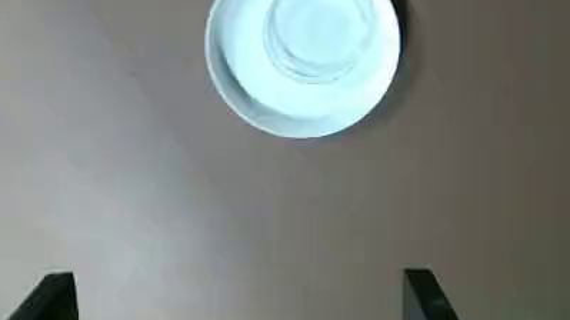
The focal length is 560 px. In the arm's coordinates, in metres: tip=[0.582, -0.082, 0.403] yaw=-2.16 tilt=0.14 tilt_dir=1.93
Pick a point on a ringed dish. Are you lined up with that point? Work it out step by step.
Ringed dish: at (305, 40)
Spot straight below the gripper: (299, 47)
Gap right in the image ≈ 0.006 m
Gap up in the image ≈ 0.006 m
Image right, in the arm's axes = (cos(yaw), sin(yaw)) = (cos(-2.16), sin(-2.16)) = (-0.556, -0.831)
Image up, in the arm's axes = (-sin(yaw), cos(yaw)) = (0.831, -0.556)
Move = gap right × image right + gap up × image up = 0.006 × (-0.556, -0.831) + 0.006 × (0.831, -0.556) = (0.002, -0.008) m
Goal = tip + move = (0.582, -0.082) + (0.002, -0.008) = (0.584, -0.090) m
Distance to move = √(0.002² + (-0.008)²) = 0.008 m
Lined up (within 0.02 m)? 0.008 < 0.02, so yes
